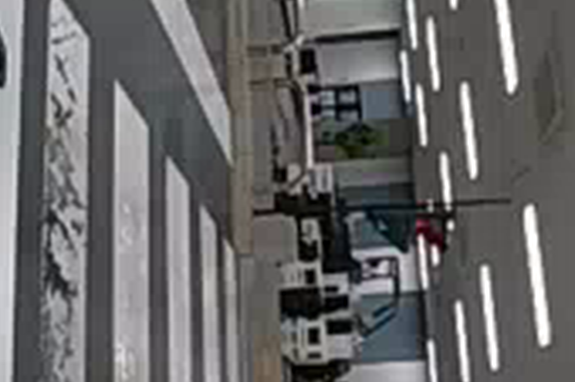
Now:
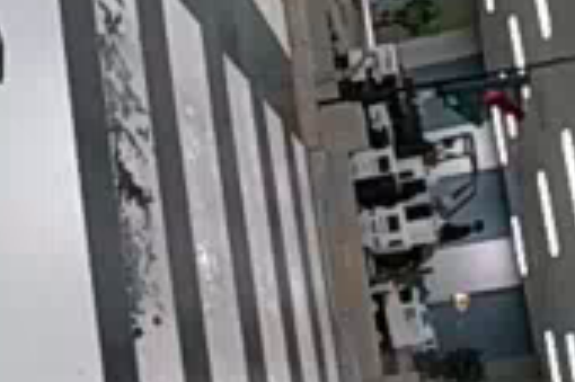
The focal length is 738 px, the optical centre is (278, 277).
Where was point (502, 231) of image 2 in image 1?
[417, 353]
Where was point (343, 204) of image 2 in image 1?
[266, 312]
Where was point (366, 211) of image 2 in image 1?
[289, 321]
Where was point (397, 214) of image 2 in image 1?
[318, 327]
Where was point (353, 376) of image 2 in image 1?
out of view
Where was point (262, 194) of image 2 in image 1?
[188, 296]
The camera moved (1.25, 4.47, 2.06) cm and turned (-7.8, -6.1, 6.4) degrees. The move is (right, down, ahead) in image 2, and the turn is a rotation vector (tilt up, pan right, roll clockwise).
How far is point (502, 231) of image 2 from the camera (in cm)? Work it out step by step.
Same point in image 1: (417, 353)
Lens distortion: small
Without the rotation = (417, 353) rotated by (7.8, 6.1, -6.4) degrees = (502, 232)
Shift in y = 232 - 231 = 1 px, too small to triangulate
Depth ≈ 1469.7 cm
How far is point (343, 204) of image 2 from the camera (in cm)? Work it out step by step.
Same point in image 1: (266, 312)
Lens distortion: small
Without the rotation = (266, 312) rotated by (7.8, 6.1, -6.4) degrees = (343, 208)
Shift in y = 208 - 204 = 4 px, too small to triangulate
Depth ≈ 750.3 cm
